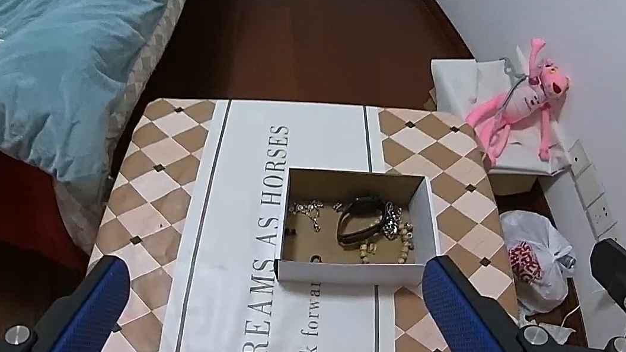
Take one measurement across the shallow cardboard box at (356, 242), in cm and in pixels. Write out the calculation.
Physical size ≈ 13.4 cm
Edges: (354, 284), (361, 172)
Apparent size = √((361 − 354)² + (284 − 172)²) = 112 px
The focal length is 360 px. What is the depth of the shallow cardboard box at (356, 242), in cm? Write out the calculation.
Distance from the camera = focal length × physical size ÷ apparent size = 360 × 13.4 ÷ 112 = 43.1 cm
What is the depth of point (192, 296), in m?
0.401
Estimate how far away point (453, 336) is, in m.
0.085
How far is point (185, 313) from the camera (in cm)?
38.8
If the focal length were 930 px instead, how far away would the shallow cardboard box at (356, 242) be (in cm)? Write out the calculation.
Distance from the camera = focal length × physical size ÷ apparent size = 930 × 13.4 ÷ 112 = 111.3 cm
